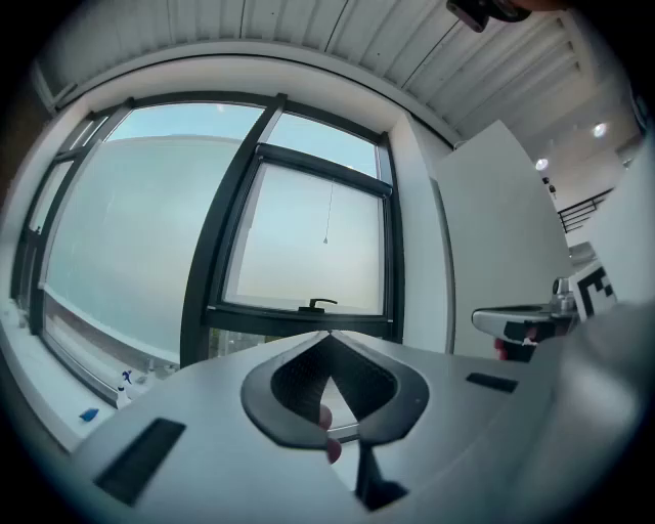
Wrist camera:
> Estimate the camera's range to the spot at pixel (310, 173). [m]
0.79 meters.
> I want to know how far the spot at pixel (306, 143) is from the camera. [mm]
907 millimeters.
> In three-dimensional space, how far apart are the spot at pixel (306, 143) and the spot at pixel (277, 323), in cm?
111 centimeters.
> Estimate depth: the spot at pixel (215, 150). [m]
0.65 meters.
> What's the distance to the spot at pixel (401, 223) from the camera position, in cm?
88 centimeters.
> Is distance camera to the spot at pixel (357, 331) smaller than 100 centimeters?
Yes.
